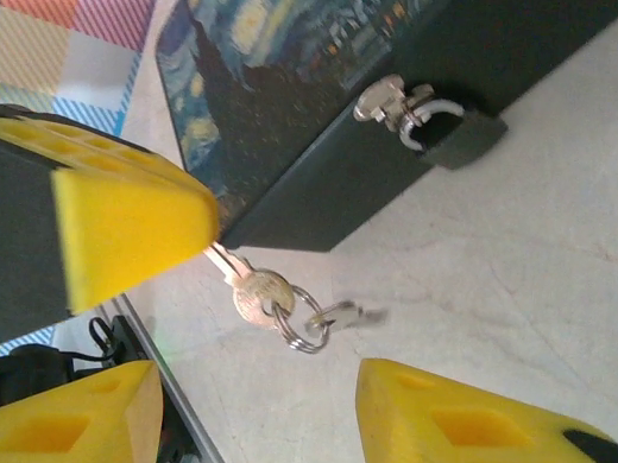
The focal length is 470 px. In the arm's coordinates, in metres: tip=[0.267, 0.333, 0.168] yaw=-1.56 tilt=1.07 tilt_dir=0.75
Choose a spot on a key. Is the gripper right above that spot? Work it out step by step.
Key: pixel (257, 289)
Where the gripper would land: (558, 350)
Error right in the picture ≈ -0.020 m
Error up in the picture ≈ 0.020 m
Picture right, in the arm's axes = (cos(yaw), sin(yaw)) = (cos(-1.56), sin(-1.56)) = (0.011, -1.000)
Picture up, in the arm's axes = (-sin(yaw), cos(yaw)) = (1.000, 0.011)
Move = error right · picture right + error up · picture up = -0.020 · (0.011, -1.000) + 0.020 · (1.000, 0.011) = (0.020, 0.020) m
Target = tip + move = (0.267, 0.333) + (0.020, 0.020) = (0.287, 0.353) m
Distance to move = √(0.020² + 0.020²) = 0.028 m
Lined up (within 0.02 m)? 0.028 ≥ 0.02, so no
